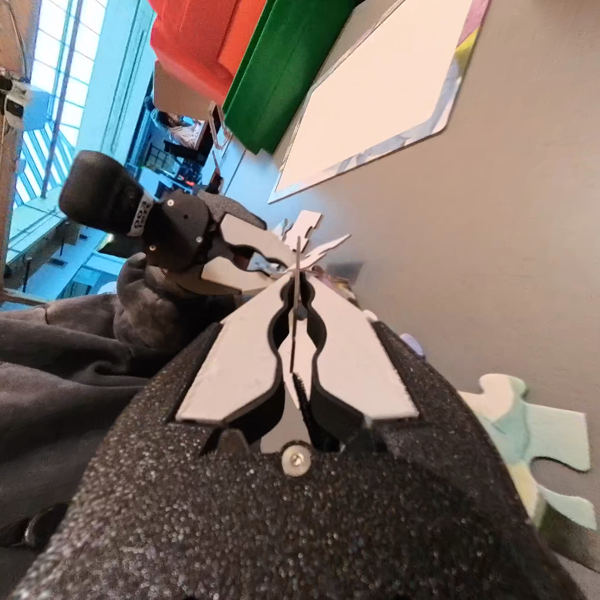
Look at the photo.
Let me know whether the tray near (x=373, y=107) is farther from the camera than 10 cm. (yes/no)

Yes.

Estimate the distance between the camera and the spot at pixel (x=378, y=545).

Roughly 4.1 cm from the viewpoint.

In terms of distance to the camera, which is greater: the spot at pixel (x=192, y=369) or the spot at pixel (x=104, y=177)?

It would be the spot at pixel (x=104, y=177).

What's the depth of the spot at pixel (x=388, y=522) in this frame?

It's roughly 4.3 cm from the lens.

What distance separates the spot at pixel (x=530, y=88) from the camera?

Roughly 14.0 cm.

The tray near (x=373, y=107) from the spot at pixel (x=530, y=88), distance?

It comes to 15.5 cm.

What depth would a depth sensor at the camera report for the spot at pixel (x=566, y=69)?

Somewhere near 12.8 cm.

